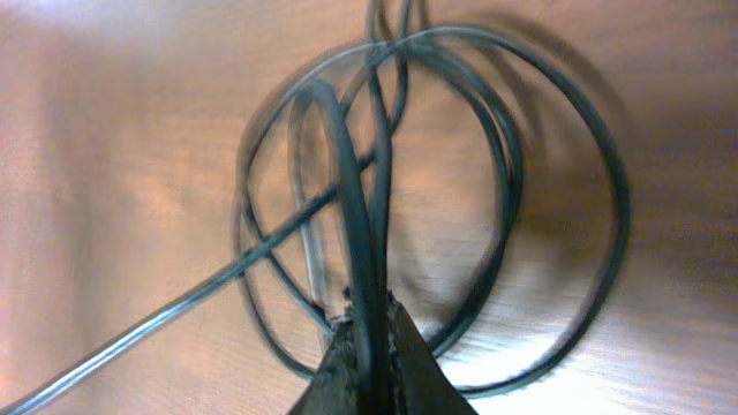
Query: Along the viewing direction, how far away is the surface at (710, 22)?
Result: 113 millimetres
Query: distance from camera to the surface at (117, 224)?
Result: 302 millimetres
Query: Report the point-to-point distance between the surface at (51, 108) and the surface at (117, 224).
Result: 201 millimetres
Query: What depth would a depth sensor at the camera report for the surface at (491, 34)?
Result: 149 millimetres
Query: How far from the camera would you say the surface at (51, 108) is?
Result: 395 millimetres
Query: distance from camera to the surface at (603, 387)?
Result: 122 millimetres
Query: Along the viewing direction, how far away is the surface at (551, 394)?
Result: 129 millimetres
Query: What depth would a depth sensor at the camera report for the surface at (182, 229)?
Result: 252 millimetres
